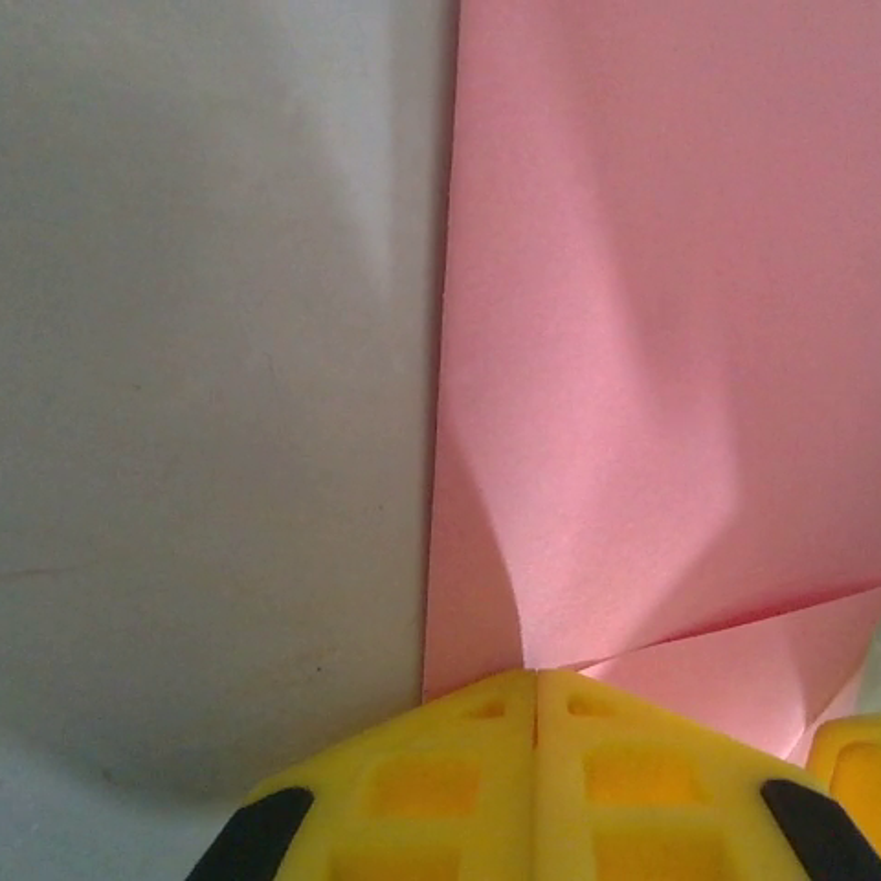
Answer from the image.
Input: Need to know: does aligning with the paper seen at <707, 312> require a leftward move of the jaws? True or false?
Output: false
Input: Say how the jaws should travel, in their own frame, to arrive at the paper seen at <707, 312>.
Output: right: 2.2 centimeters, then up: 4.6 centimeters, then forward: 2.4 centimeters
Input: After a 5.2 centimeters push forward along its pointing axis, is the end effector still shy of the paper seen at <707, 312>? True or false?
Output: false
